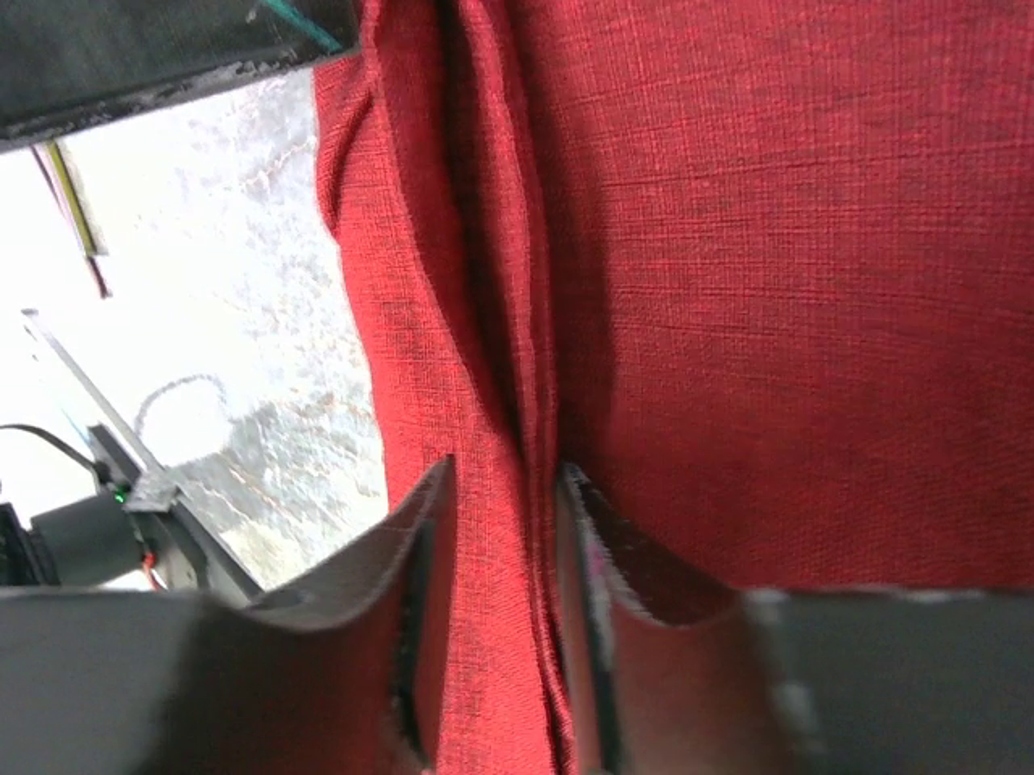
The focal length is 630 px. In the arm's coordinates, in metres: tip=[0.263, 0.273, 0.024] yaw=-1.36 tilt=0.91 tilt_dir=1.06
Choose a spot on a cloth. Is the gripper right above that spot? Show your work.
Cloth: at (698, 251)
Spot straight below the gripper: (505, 477)
Gap right in the picture ≈ 0.041 m
Gap up in the picture ≈ 0.055 m
Picture right, in the arm's axes = (cos(yaw), sin(yaw)) = (cos(-1.36), sin(-1.36)) = (0.209, -0.978)
Picture up, in the arm's axes = (-sin(yaw), cos(yaw)) = (0.978, 0.209)
Move = gap right × picture right + gap up × picture up = 0.041 × (0.209, -0.978) + 0.055 × (0.978, 0.209) = (0.062, -0.029) m
New position = tip + move = (0.263, 0.273) + (0.062, -0.029) = (0.325, 0.244) m
Length of the move = √(0.062² + (-0.029)²) = 0.068 m
Lined up (within 0.02 m)? 0.068 ≥ 0.02, so no
